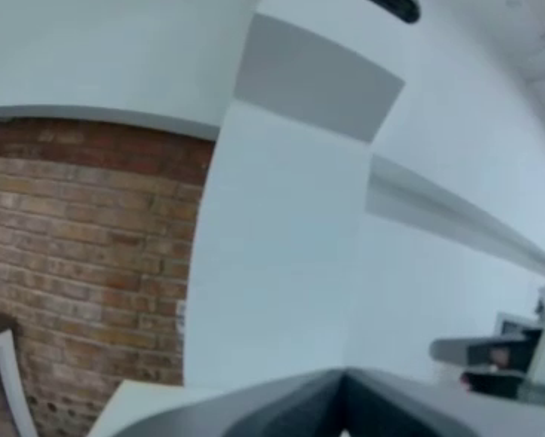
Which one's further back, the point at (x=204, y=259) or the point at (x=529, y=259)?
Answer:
Farther: the point at (x=529, y=259)
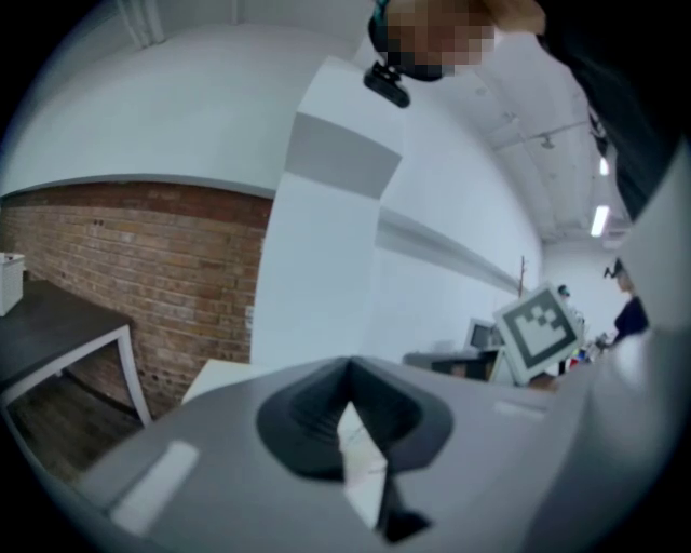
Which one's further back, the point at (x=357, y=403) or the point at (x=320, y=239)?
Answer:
Farther: the point at (x=320, y=239)
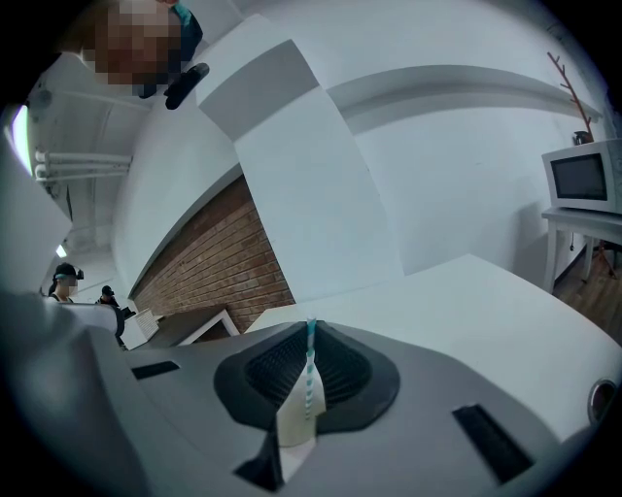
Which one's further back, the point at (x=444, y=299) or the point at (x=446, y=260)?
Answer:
Farther: the point at (x=446, y=260)
